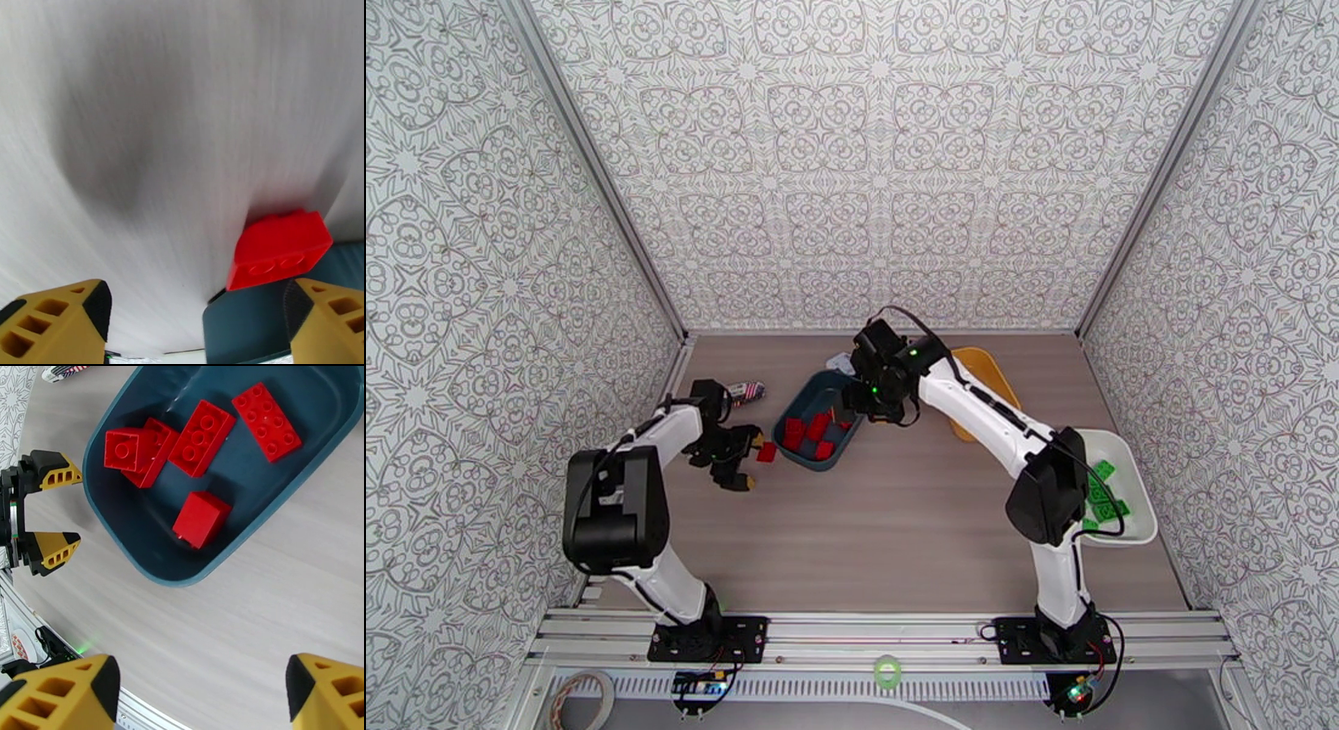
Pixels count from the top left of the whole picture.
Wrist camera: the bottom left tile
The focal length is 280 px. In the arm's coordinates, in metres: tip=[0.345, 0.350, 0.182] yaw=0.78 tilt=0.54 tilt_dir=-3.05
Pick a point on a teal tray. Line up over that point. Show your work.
Teal tray: pixel (313, 385)
Spot straight below the gripper: (288, 564)
Gap right in the image: about 0.027 m
Gap up in the image: about 0.159 m
Image right, in the arm's axes = (cos(yaw), sin(yaw)) = (cos(0.78), sin(0.78)) = (0.711, 0.703)
Image up, in the arm's axes = (-sin(yaw), cos(yaw)) = (-0.703, 0.711)
Move = gap right * image right + gap up * image up = 0.027 * (0.711, 0.703) + 0.159 * (-0.703, 0.711) = (-0.093, 0.132) m
Target = tip + move = (0.345, 0.350) + (-0.093, 0.132) = (0.252, 0.482) m
Distance to move = sqrt((-0.093)^2 + 0.132^2) = 0.161 m
Lined up already (within 0.02 m)? 0.161 >= 0.02, so no
